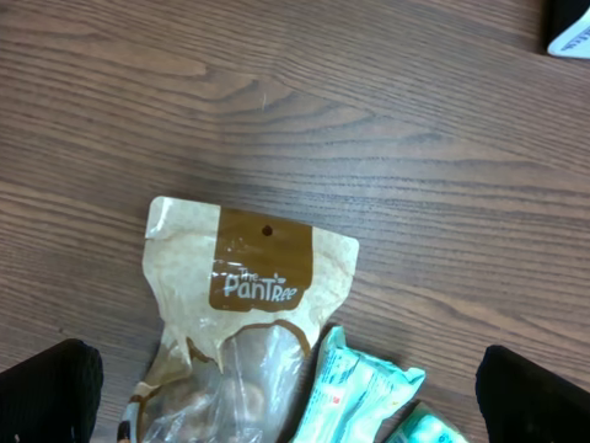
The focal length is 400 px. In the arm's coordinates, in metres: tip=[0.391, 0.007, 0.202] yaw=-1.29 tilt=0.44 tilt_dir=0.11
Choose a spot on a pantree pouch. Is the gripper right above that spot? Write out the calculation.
Pantree pouch: at (250, 272)
Where the gripper would land: (263, 270)
Offset right in the image: about -0.009 m
Offset up in the image: about 0.000 m
Image right, in the arm's axes = (cos(yaw), sin(yaw)) = (cos(-1.29), sin(-1.29)) = (0.277, -0.961)
Image up, in the arm's axes = (-sin(yaw), cos(yaw)) = (0.961, 0.277)
Move = offset right * image right + offset up * image up = -0.009 * (0.277, -0.961) + 0.000 * (0.961, 0.277) = (-0.002, 0.009) m
Goal = tip + move = (0.391, 0.007) + (-0.002, 0.009) = (0.389, 0.016) m
Distance to move = sqrt((-0.002)^2 + 0.009^2) = 0.009 m
Lined up (within 0.02 m)? 0.009 < 0.02, so yes
